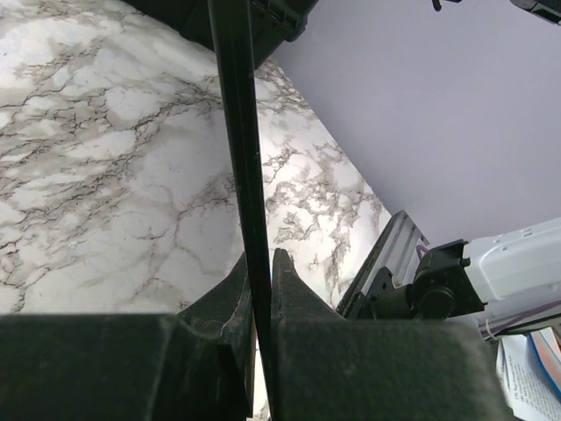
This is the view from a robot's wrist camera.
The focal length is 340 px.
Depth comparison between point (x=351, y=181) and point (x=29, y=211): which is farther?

Point (x=351, y=181)

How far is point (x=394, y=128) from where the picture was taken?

65.9 cm

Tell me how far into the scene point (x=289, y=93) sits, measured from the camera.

65.2 cm

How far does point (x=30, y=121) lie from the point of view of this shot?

28.7 cm

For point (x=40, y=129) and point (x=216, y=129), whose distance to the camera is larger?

Point (x=216, y=129)

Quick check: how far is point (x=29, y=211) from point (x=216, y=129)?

24.6 cm

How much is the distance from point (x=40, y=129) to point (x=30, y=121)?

1.0 cm

